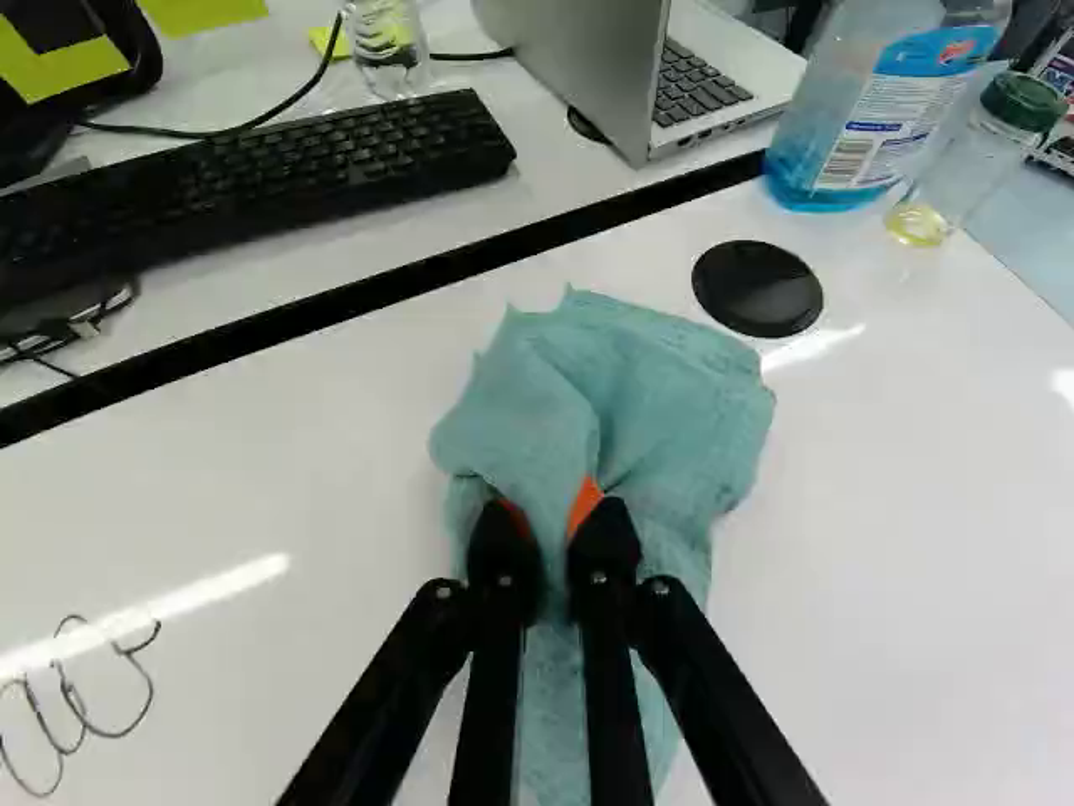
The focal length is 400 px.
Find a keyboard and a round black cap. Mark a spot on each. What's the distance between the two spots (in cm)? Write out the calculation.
Keyboard: pixel (252, 193), depth ≈ 28.1 cm
Round black cap: pixel (757, 289), depth ≈ 28.4 cm
Gap in the image plane ≈ 36.5 cm
Depth gap = 28.4 − 28.1 = 0.3 cm
Straight-line distance = √(gap in the image plane² + depth gap²) = √(36.5² + 0.3²) = 36.5 cm
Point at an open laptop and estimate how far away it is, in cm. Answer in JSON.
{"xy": [613, 69], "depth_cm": 29.5}
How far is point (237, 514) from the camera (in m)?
0.217
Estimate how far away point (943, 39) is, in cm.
21.4
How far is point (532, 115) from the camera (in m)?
0.370
